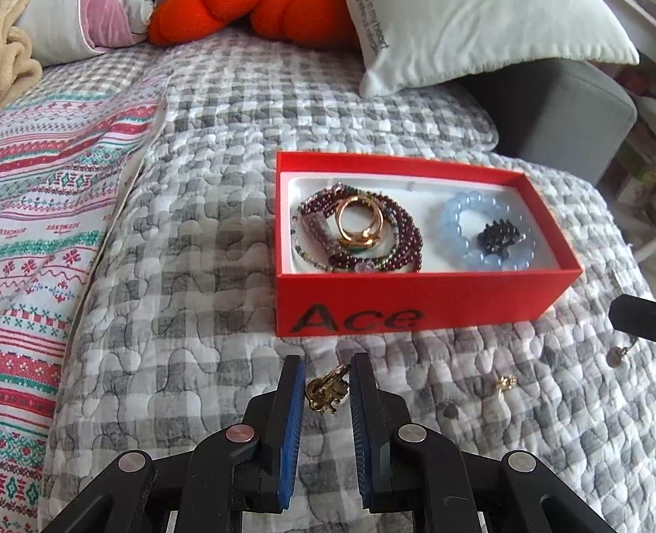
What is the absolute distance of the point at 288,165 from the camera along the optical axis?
211mm

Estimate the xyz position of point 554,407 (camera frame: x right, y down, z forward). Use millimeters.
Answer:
(144, 90, 178)

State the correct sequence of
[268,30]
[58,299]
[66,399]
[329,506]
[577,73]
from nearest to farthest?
[329,506]
[66,399]
[58,299]
[577,73]
[268,30]

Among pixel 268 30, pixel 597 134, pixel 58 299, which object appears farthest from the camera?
pixel 268 30

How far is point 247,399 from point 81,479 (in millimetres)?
108

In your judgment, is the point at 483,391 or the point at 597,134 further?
the point at 597,134

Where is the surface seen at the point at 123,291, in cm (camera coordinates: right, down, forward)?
(-13.1, 1.6, 19.9)

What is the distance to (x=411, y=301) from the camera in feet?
0.577

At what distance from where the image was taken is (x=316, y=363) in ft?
0.609

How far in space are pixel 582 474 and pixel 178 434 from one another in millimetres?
237

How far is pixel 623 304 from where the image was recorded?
132 millimetres

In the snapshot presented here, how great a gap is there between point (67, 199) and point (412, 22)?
44.5 cm

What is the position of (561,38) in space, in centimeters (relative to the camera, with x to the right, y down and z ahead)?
(28.8, -28.3, 29.4)

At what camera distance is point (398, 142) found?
33.8 cm

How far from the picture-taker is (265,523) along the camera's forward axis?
127mm

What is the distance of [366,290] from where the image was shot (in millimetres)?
163

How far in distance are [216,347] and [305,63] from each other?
473 millimetres

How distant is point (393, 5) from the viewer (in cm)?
35.3

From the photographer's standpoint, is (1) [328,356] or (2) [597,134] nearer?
(1) [328,356]

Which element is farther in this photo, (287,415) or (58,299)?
(58,299)

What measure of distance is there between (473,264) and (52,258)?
1.076 ft

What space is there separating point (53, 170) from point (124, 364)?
306mm

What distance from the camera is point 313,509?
0.135m
